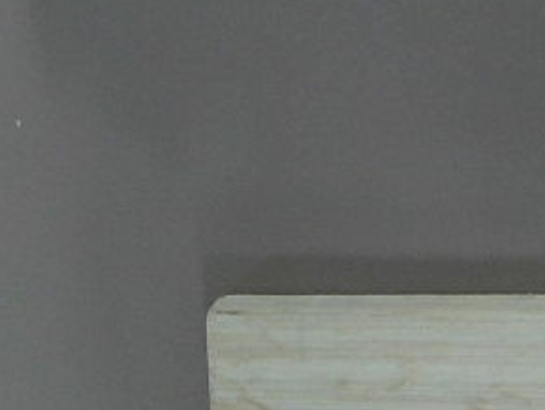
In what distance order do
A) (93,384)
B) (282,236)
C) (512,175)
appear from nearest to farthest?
(512,175) → (282,236) → (93,384)

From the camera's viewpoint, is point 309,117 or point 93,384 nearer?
point 309,117

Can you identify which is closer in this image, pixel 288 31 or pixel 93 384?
pixel 288 31

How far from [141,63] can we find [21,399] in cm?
13.3

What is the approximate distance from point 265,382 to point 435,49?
12.9 cm

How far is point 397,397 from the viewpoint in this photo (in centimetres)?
30.3

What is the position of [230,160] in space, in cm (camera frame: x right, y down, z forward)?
(-1.5, -1.5, 30.5)

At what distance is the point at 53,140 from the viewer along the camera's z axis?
0.32 metres

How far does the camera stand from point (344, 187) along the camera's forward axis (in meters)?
0.30

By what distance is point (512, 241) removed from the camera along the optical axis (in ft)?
0.96

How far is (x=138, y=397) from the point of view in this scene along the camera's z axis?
1.086 feet

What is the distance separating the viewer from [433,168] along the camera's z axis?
29.2 centimetres

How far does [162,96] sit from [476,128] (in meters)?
0.11

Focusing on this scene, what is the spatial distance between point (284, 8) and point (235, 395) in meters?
0.14

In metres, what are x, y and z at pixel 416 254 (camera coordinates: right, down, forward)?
(0.050, 0.017, 0.301)

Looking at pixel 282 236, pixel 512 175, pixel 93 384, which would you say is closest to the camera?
pixel 512 175

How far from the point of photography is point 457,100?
28.5 centimetres

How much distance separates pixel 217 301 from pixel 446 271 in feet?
0.27

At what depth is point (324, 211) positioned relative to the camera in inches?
11.91

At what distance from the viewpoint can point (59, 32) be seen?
30.8 centimetres

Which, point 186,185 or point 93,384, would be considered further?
point 93,384

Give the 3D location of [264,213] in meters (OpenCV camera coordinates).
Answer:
(-0.003, 0.003, 0.307)

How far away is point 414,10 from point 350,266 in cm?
9.1
